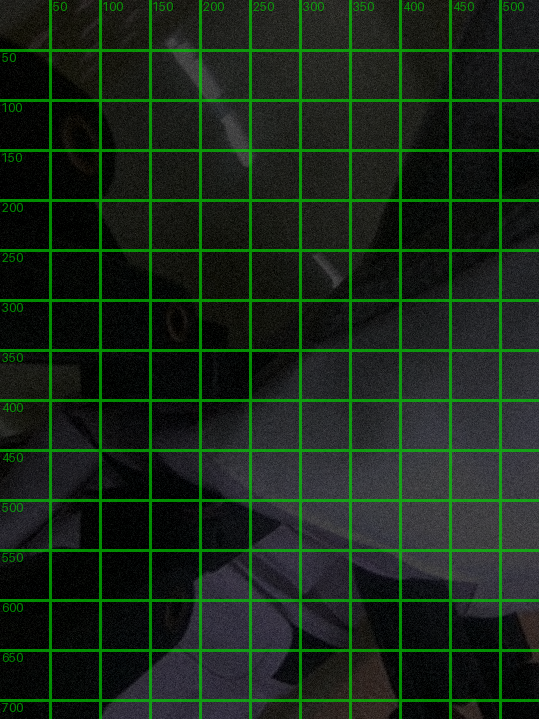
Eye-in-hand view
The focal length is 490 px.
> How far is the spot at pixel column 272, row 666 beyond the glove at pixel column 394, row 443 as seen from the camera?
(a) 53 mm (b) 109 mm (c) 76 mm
(a) 53 mm
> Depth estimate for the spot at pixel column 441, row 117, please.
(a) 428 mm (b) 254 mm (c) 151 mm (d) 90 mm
(d) 90 mm
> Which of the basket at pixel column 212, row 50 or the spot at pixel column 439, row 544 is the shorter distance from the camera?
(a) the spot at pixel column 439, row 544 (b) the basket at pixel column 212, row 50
(a) the spot at pixel column 439, row 544
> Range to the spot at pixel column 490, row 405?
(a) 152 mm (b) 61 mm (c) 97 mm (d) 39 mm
(b) 61 mm
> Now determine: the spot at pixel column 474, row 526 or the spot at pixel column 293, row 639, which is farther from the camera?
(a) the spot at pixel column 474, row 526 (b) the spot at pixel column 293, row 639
(b) the spot at pixel column 293, row 639
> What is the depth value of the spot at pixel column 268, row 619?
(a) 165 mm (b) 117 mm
(b) 117 mm
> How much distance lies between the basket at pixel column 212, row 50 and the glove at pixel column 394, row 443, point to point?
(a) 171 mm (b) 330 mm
(a) 171 mm
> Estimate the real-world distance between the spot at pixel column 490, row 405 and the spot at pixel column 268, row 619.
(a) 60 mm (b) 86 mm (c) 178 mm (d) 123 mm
(b) 86 mm
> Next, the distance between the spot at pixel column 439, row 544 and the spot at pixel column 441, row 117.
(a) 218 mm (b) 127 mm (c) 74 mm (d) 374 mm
(c) 74 mm
